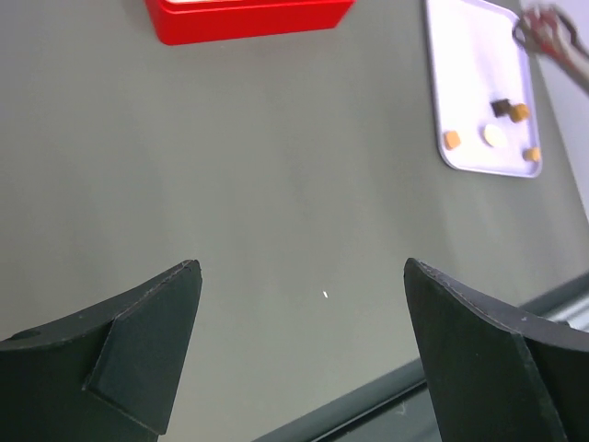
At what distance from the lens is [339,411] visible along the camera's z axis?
41.6 centimetres

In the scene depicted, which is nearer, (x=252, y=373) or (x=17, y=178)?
(x=17, y=178)

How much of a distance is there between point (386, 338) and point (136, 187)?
13.48 inches

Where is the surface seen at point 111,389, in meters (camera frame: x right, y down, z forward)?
(-0.043, 0.038, 0.081)

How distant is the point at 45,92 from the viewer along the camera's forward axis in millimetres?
345

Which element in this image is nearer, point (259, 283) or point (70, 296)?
point (70, 296)

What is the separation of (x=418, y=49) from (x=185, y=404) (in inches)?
22.47

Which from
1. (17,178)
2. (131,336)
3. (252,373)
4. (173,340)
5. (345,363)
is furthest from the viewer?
(345,363)

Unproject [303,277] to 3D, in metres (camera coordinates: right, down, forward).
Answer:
(0.005, 0.065, 0.420)

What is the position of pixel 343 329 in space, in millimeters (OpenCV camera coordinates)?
(53, 129, 431)

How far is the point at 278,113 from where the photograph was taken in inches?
17.28

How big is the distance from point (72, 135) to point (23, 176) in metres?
0.057

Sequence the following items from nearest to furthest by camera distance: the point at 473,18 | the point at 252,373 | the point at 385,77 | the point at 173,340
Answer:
the point at 173,340 < the point at 252,373 < the point at 385,77 < the point at 473,18

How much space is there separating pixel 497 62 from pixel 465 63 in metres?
0.080

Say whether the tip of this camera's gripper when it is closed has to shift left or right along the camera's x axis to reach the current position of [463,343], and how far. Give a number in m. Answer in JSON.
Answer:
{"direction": "right", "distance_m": 0.042}

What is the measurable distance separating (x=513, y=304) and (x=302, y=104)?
0.438 m

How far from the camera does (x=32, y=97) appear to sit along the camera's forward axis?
340 millimetres

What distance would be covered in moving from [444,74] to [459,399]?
572 millimetres

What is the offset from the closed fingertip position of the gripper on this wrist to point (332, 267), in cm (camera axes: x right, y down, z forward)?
(4.0, 3.6, 28.7)

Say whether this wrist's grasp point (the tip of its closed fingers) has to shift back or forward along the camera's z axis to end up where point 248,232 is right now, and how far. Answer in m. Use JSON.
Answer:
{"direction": "forward", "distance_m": 0.253}

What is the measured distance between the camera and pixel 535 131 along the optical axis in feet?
2.015

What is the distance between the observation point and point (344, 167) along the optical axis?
0.464m

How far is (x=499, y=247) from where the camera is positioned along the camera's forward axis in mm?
553

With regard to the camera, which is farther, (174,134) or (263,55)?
(263,55)

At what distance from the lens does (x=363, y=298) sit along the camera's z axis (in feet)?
1.467

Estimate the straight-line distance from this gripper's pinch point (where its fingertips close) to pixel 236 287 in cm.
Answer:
25.4

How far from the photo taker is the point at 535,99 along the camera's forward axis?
0.646 metres
